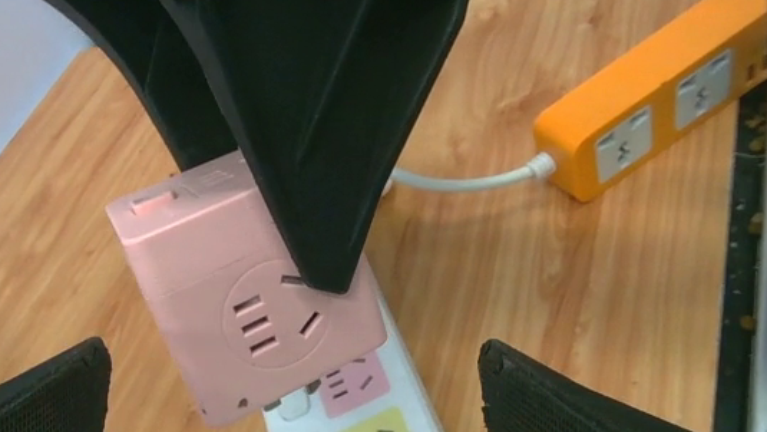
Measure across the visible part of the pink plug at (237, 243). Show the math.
Actual size: about 6.8 cm
Opposite edges: (200, 165), (305, 385)
Apparent size = sqrt((305 - 200)^2 + (385 - 165)^2) = 244 px
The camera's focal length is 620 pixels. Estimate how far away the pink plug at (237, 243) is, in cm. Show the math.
Distance from the camera = focal length * actual size / apparent size = 620 * 6.8 / 244 = 17.3 cm
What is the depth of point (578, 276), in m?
0.317
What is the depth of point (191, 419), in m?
0.371
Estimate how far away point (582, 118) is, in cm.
31.2
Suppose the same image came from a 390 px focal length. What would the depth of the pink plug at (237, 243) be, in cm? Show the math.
Distance from the camera = focal length * actual size / apparent size = 390 * 6.8 / 244 = 10.9 cm
